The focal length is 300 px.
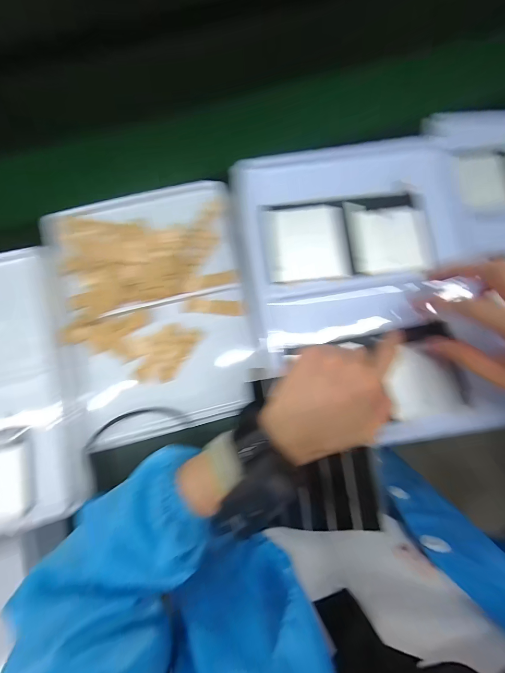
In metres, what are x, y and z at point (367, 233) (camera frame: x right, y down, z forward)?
(0.128, -0.114, 0.330)

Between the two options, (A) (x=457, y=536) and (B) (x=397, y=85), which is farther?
(B) (x=397, y=85)

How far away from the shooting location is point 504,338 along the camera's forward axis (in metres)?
0.24

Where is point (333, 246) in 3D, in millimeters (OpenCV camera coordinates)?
(89, -99, 329)

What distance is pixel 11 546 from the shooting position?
0.54m

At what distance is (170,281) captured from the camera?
40.8 cm

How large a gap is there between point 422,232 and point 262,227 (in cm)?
18.0

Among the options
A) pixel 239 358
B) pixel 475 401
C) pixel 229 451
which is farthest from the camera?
pixel 239 358

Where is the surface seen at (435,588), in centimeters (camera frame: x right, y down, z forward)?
(13.7, 18.9, 22.4)

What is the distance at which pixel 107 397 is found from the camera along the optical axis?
37.3 cm

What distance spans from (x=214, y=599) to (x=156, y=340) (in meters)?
0.27

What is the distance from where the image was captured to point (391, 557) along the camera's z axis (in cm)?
26.0

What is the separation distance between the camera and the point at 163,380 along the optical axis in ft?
1.26

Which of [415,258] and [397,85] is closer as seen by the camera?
[415,258]

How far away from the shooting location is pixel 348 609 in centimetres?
22.9

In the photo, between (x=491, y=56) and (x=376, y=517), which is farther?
(x=491, y=56)

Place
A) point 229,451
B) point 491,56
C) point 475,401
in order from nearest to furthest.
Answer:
point 229,451 → point 475,401 → point 491,56

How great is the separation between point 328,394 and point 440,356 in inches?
5.50

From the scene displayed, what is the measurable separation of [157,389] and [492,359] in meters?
0.35

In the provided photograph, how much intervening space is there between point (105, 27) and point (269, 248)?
651mm

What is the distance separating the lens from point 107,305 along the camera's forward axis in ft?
1.30

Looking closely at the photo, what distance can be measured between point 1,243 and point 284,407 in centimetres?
65.0

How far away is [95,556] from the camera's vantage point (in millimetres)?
238
